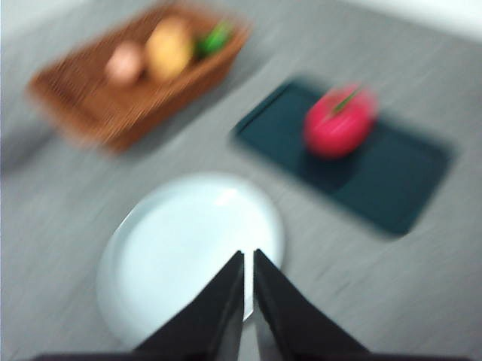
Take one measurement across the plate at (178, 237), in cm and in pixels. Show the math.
Actual size ≈ 21.0 cm
Opposite edges: (97, 277), (282, 231)
Apparent size = √((282 - 97)² + (277 - 231)²) = 191 px
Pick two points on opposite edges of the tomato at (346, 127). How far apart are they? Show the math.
Actual size ≈ 7.5 cm
Opposite edges: (318, 100), (362, 143)
Apparent size = √((362 - 318)² + (143 - 100)²) = 62 px
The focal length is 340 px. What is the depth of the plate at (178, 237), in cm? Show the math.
Distance from the camera = focal length × actual size / apparent size = 340 × 21.0 / 191 = 37.4 cm
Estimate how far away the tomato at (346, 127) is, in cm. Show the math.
Distance from the camera = focal length × actual size / apparent size = 340 × 7.5 / 62 = 41.1 cm
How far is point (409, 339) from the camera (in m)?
0.317
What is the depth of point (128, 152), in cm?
48.2
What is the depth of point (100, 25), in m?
0.703
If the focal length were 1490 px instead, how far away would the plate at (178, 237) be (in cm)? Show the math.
Distance from the camera = focal length × actual size / apparent size = 1490 × 21.0 / 191 = 163.8 cm
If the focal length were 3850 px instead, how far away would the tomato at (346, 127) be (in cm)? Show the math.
Distance from the camera = focal length × actual size / apparent size = 3850 × 7.5 / 62 = 465.7 cm
